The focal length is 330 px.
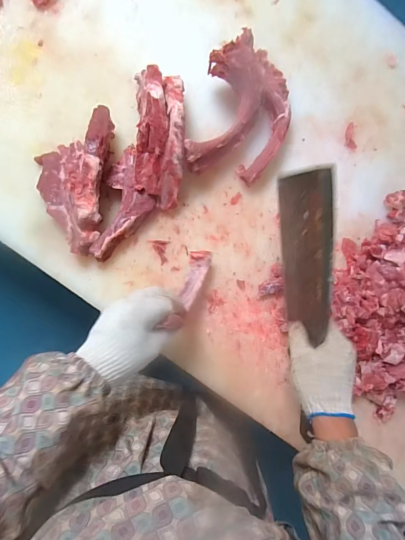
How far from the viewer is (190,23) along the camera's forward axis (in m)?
0.611

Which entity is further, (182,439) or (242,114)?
(242,114)

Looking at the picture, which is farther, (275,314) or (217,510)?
(275,314)

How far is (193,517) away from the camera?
0.899 ft

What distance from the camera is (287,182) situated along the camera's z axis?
0.462 metres

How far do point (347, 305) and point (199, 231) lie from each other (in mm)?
298

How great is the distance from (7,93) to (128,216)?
0.930 feet

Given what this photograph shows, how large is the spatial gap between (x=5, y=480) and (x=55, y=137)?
50.3 cm

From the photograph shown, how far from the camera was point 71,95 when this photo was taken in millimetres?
574

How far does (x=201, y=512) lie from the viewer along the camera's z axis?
0.917ft

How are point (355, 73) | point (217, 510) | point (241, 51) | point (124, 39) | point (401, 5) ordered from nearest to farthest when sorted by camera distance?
point (217, 510), point (241, 51), point (124, 39), point (355, 73), point (401, 5)

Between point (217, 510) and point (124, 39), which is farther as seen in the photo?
point (124, 39)

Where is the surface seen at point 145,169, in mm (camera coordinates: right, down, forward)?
(-91, -161, 537)

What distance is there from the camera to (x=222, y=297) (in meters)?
0.597

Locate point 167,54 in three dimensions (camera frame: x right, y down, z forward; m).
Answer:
(-0.063, -0.383, 0.599)

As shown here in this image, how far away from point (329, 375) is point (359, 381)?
0.762ft

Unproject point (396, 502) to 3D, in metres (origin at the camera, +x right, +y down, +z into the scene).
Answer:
(0.205, 0.246, 0.335)

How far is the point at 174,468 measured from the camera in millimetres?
368

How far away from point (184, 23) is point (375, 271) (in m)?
0.570

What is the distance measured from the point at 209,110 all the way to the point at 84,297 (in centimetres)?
41.0

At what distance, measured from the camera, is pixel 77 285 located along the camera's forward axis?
1.852 feet

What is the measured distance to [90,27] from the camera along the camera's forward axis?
22.84 inches

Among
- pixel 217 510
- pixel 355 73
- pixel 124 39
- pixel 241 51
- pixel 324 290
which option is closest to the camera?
pixel 217 510
